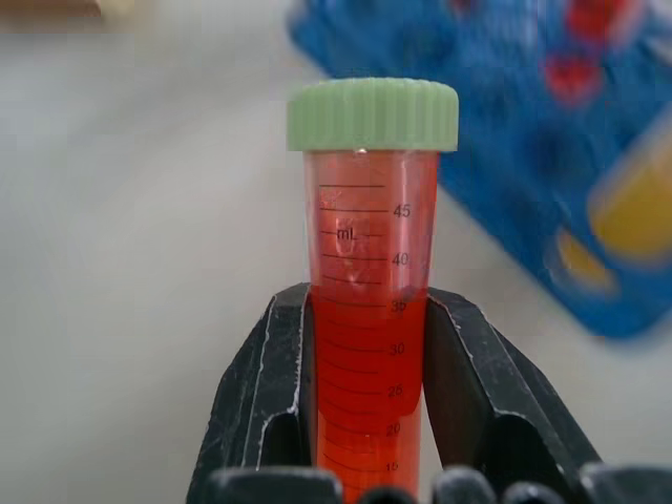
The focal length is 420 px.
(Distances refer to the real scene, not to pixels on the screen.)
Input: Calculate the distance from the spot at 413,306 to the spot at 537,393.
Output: Estimated: 3 cm.
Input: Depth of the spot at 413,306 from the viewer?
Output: Roughly 8 cm from the viewpoint.
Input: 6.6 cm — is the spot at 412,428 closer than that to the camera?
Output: No
